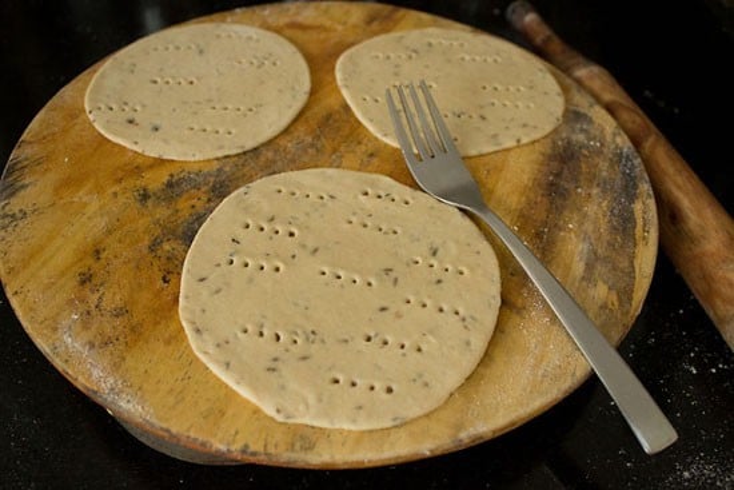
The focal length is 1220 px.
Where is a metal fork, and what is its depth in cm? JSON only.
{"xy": [469, 196], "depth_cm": 48.6}
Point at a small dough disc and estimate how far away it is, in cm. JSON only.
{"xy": [339, 297], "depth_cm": 44.8}
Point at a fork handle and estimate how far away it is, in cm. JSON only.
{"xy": [591, 345], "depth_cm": 43.6}
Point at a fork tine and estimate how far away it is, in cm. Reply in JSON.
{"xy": [414, 126], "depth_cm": 51.4}
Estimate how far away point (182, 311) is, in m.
0.443
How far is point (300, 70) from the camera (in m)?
0.543
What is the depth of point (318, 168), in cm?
49.7
